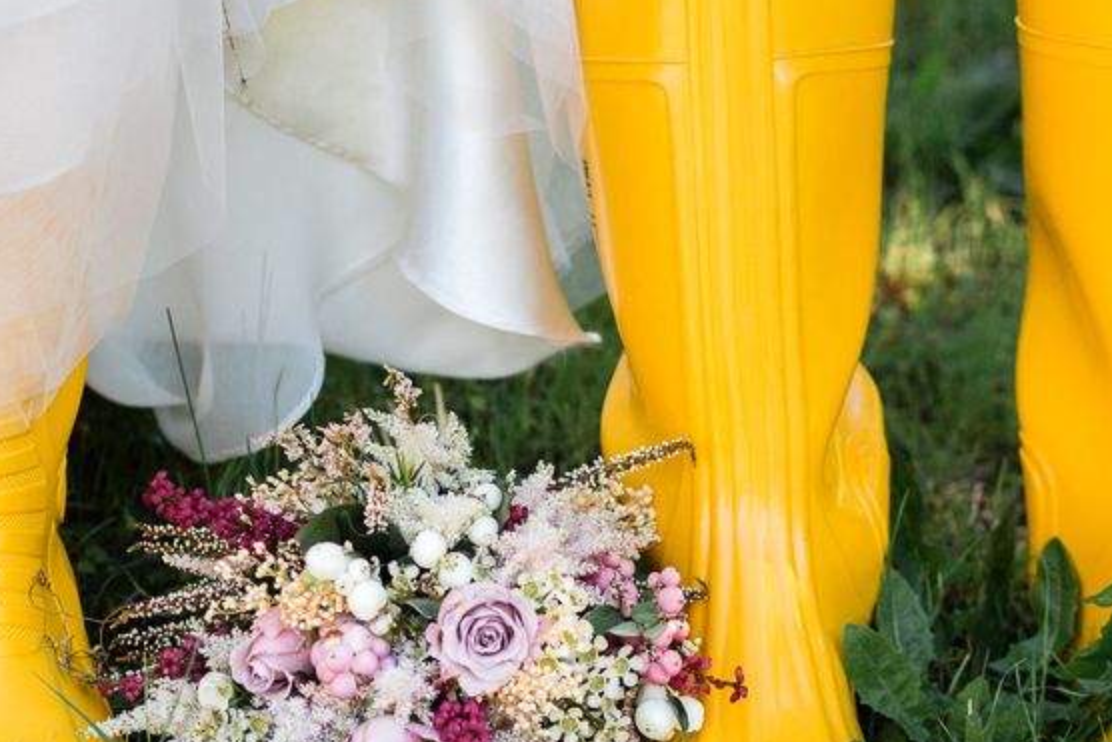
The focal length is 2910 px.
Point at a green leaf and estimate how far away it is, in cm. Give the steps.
Pixel: (887, 681)
Edges: (849, 625), (927, 739)
Span in pixels = √((927 - 849)² + (739 - 625)²) = 138 px
Physical span ≈ 6.1 cm
Depth = focal length × physical span / span in pixels = 2910 × 6.1 / 138 = 128.6 cm
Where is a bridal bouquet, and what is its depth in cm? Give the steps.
Pixel: (411, 643)
Edges: (111, 625), (741, 679)
Span in pixels = √((741 - 111)² + (679 - 625)²) = 632 px
Physical span ≈ 27.1 cm
Depth = focal length × physical span / span in pixels = 2910 × 27.1 / 632 = 124.8 cm
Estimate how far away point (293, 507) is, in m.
1.289
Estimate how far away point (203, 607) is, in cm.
130.3
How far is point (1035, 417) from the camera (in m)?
1.356
